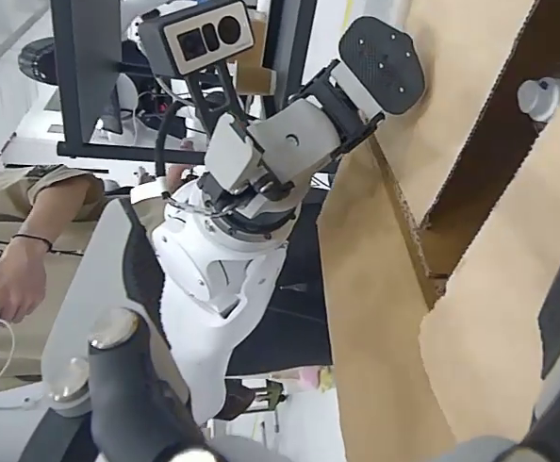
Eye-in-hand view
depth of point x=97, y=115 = 88 cm
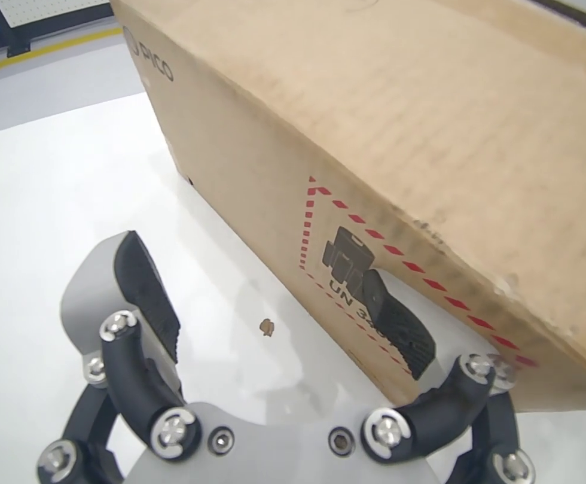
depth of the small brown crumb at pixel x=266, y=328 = 23 cm
